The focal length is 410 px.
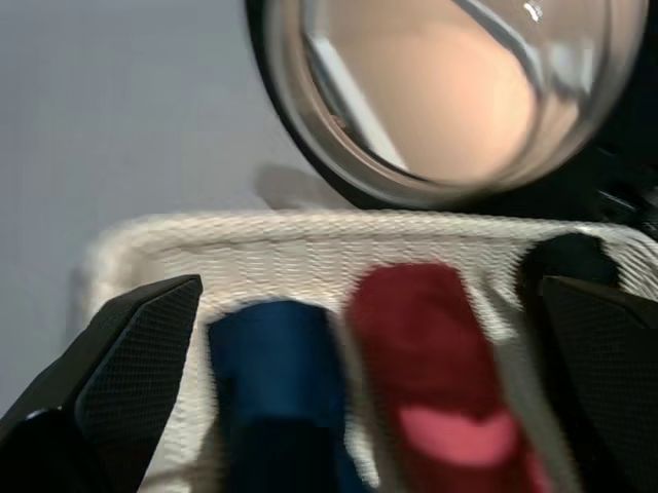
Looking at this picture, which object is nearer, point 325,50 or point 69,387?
point 69,387

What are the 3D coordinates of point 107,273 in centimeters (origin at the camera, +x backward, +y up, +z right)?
(-20.6, -1.2, -11.3)

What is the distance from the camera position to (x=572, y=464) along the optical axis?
26.8cm

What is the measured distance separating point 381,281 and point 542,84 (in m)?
0.19

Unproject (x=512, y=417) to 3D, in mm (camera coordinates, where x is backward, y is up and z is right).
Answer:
(-237, -99, 110)

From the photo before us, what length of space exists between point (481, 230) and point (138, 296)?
0.872ft

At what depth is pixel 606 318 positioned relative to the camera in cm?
8.2

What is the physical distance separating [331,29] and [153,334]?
31.5 centimetres

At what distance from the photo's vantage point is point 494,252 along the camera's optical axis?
0.32 meters

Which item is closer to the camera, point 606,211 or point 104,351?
point 104,351

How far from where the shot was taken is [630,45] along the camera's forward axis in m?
0.26

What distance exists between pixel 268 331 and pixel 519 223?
21.9cm

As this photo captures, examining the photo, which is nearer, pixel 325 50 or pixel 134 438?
pixel 134 438

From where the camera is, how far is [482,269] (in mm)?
326

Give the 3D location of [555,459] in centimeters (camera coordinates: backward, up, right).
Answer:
(-26.8, -14.1, 15.4)

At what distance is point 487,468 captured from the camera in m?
0.21

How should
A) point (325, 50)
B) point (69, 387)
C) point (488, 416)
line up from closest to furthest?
point (69, 387) → point (488, 416) → point (325, 50)

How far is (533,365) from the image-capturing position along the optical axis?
1.006 ft

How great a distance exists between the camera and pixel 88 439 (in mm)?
63

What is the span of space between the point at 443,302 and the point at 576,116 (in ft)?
0.58

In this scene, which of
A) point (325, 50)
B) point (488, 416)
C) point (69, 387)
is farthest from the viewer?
point (325, 50)

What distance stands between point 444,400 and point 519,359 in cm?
11.2

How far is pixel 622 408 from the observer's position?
0.08 meters
